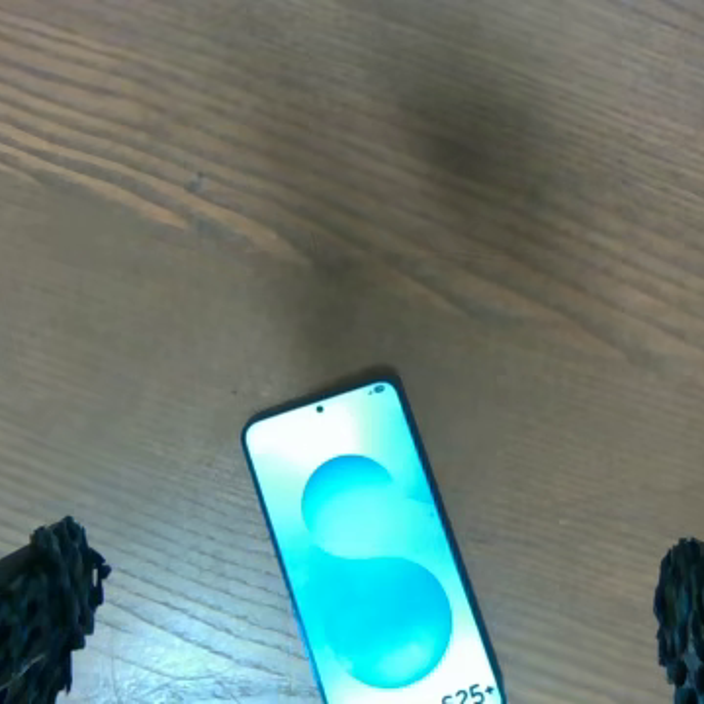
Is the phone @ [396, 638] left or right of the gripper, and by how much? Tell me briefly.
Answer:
That's 9 millimetres right.
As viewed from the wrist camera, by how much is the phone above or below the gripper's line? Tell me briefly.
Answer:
Approximately 159 millimetres down.
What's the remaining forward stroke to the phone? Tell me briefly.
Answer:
121 millimetres along the approach axis.
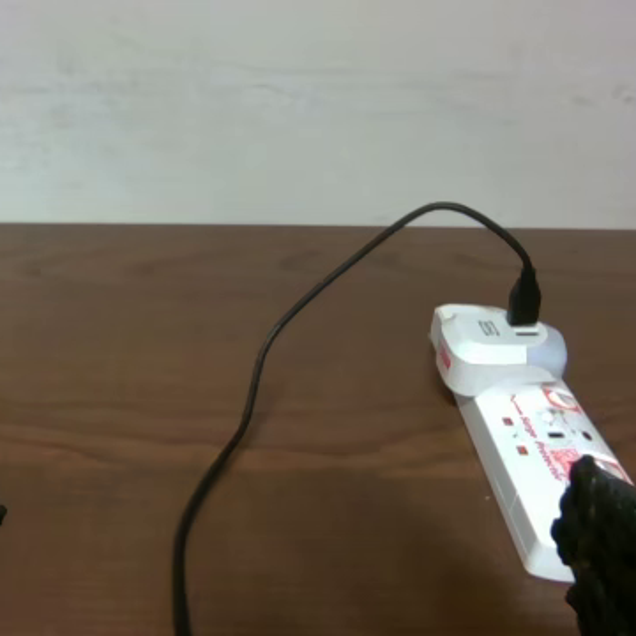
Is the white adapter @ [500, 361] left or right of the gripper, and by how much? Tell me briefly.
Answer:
That's 129 millimetres right.
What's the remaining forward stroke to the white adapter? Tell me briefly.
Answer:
203 millimetres along the approach axis.
